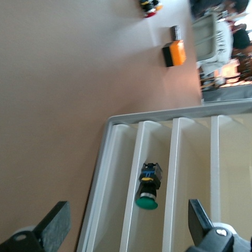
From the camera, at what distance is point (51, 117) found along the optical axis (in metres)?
0.318

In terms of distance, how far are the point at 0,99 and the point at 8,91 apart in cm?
1.5

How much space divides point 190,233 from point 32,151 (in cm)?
23.2

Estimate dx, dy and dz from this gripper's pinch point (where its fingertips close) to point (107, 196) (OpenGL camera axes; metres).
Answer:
(-0.036, -0.065, -0.207)

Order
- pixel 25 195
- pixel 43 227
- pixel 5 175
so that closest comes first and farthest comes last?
pixel 43 227 < pixel 5 175 < pixel 25 195

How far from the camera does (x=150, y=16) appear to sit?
2.164 feet

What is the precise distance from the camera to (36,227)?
0.395ft

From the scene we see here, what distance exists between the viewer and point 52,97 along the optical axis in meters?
0.321

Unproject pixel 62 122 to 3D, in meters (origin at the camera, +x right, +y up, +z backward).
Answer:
(-0.101, 0.005, -0.334)

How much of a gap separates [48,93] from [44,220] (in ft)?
0.744

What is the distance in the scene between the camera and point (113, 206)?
0.370 meters

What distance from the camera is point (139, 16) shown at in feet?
2.008

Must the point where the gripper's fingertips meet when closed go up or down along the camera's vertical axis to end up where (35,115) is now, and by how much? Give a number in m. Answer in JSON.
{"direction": "up", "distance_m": 0.079}

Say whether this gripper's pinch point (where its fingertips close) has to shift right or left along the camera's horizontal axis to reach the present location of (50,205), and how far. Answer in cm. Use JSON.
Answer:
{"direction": "left", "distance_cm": 11.4}

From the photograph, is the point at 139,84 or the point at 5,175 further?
the point at 139,84

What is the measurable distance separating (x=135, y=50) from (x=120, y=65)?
10.8cm

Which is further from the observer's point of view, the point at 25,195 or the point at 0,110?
the point at 25,195

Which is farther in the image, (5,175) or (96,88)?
(96,88)

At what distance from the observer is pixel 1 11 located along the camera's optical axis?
0.263 m

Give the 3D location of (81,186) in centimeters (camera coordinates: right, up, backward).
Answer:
(-7.8, -10.6, -36.1)

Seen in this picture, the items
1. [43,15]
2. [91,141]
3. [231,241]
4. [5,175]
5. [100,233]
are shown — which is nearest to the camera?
[231,241]

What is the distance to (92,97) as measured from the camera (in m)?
0.402

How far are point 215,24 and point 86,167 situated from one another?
1.723 meters

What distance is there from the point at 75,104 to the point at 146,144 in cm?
14.9

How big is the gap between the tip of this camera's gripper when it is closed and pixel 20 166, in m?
0.176

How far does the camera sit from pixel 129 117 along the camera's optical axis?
40.3 centimetres

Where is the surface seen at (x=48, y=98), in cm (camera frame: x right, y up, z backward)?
(-11.5, 4.2, -31.4)
